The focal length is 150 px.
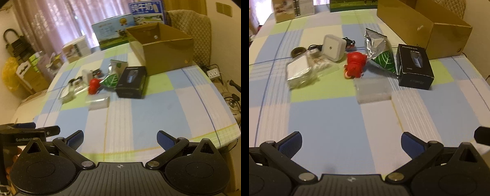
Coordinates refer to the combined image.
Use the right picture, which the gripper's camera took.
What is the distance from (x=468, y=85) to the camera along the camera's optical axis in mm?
398

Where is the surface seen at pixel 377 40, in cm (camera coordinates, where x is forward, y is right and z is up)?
(41.3, 2.4, 16.2)

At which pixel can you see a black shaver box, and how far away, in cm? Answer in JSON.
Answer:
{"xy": [414, 66], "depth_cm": 34.5}

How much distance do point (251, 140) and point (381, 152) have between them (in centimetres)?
25.4

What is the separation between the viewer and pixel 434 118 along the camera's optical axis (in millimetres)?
313

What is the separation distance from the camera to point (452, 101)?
34.9cm

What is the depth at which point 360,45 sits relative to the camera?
0.455 m

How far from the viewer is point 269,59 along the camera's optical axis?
0.381 meters

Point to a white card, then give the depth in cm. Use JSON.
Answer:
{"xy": [302, 71], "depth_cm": 31.3}

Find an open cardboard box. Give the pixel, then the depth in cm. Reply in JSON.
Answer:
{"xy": [424, 25], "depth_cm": 37.6}

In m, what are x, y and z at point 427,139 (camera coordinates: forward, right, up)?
(0.279, 0.116, -0.081)

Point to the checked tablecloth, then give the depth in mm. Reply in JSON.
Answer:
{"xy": [325, 121], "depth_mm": 281}

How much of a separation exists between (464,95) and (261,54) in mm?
629

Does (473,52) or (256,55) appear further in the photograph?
(473,52)

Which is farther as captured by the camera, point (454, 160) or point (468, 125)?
point (468, 125)

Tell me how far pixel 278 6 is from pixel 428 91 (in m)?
0.640

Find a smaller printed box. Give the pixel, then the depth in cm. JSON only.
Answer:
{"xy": [294, 6], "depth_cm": 50.3}

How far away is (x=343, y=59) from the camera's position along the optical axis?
1.334 ft

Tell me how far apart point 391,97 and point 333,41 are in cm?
20.6

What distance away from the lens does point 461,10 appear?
822 millimetres

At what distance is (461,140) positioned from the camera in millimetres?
283

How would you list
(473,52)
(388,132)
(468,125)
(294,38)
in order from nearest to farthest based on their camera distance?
(388,132)
(468,125)
(294,38)
(473,52)

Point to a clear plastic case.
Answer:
(373, 90)
